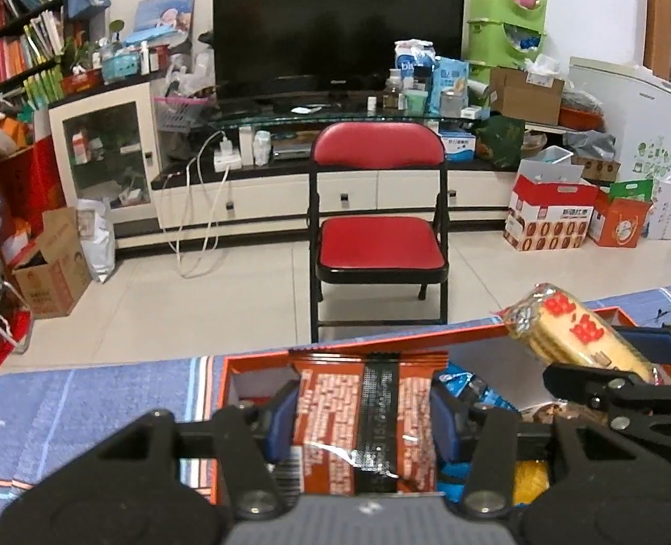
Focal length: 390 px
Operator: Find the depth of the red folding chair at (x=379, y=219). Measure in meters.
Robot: The camera is 0.944 m from the red folding chair at (x=379, y=219).
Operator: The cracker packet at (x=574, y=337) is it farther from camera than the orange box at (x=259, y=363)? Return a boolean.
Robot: False
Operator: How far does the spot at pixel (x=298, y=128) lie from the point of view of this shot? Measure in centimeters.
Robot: The camera is 137.8 cm from the spot at pixel (x=298, y=128).
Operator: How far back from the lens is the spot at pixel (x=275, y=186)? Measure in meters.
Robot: Around 1.291 m.
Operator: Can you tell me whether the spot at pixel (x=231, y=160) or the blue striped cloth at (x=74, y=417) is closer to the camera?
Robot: The blue striped cloth at (x=74, y=417) sits closer.
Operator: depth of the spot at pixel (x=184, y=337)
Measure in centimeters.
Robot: The depth is 99.2 cm.
